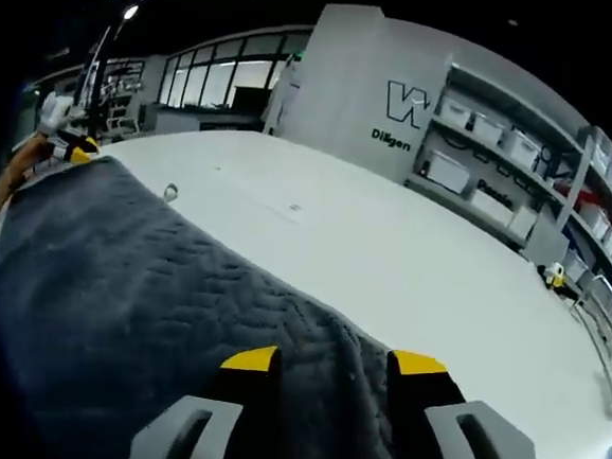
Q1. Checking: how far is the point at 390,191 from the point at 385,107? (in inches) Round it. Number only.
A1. 81

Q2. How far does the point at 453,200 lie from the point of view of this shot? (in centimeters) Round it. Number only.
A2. 163

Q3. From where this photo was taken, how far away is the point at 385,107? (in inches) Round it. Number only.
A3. 84

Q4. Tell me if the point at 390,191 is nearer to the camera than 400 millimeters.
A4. nope

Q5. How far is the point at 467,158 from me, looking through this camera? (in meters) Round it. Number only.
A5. 1.83

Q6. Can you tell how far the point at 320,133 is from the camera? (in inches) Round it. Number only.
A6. 100

